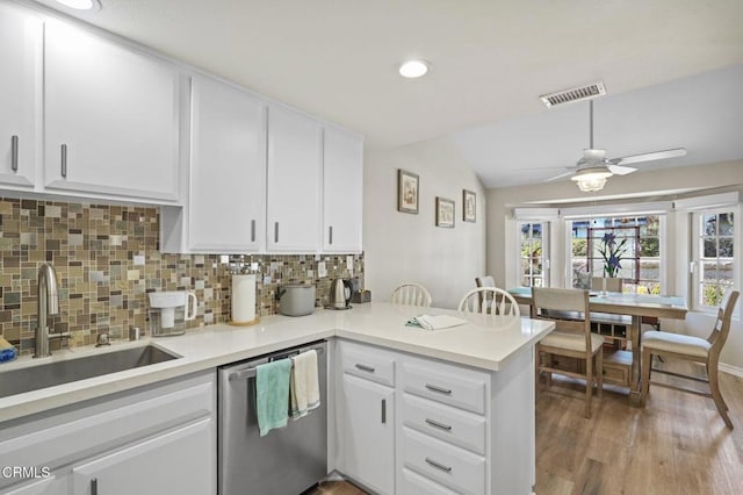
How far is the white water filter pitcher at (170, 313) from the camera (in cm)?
174.1
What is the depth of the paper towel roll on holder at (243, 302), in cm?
201.6
